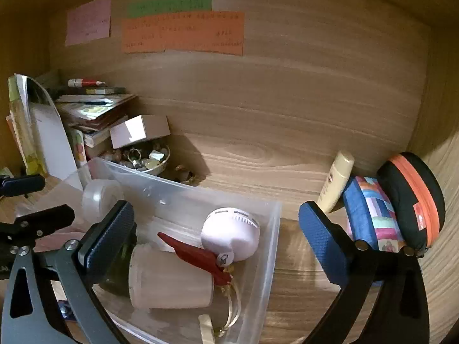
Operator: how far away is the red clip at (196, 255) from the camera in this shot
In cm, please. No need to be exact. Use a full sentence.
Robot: Judging by eye, the red clip at (196, 255) is 15 cm from the camera.
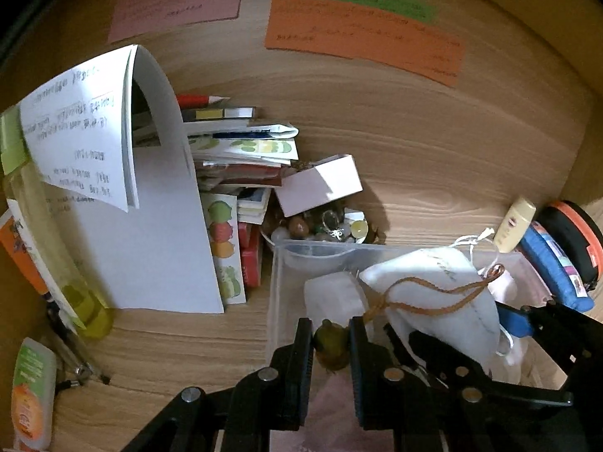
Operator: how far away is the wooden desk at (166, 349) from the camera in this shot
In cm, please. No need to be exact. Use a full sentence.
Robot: Judging by eye, the wooden desk at (166, 349) is 18 cm from the camera.
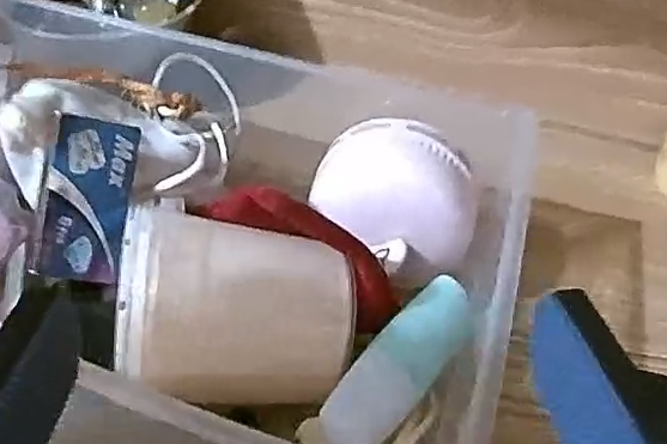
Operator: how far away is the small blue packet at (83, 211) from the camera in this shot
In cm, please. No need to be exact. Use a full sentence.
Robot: Judging by eye, the small blue packet at (83, 211) is 21 cm from the camera.
